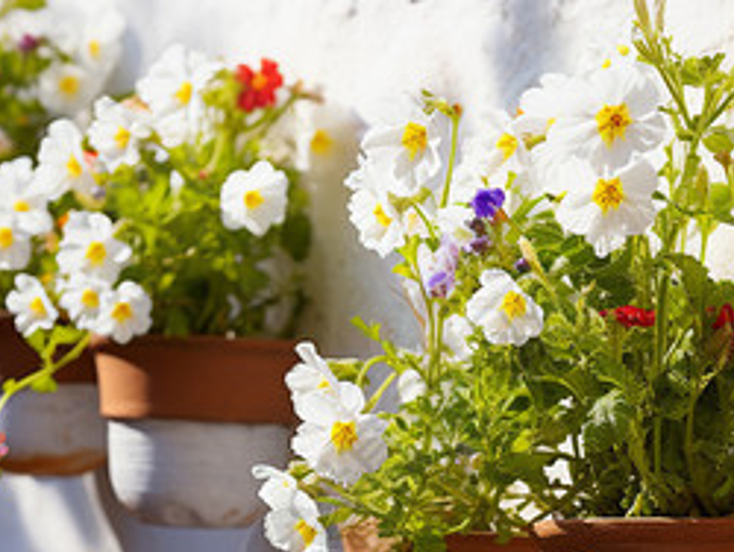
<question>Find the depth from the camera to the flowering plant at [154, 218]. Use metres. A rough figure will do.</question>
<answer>1.6 m or so.</answer>
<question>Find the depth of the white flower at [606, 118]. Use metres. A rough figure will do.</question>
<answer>1.1 m or so.</answer>
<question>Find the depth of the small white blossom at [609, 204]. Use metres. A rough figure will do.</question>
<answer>1.2 m or so.</answer>
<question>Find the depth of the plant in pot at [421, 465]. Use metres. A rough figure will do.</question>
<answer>1.3 m or so.</answer>
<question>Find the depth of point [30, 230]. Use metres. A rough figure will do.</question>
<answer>1.7 m or so.</answer>
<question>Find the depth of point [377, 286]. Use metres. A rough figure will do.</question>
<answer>1.6 m or so.</answer>
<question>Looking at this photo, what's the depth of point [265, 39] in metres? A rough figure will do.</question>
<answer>That's 1.8 m.</answer>
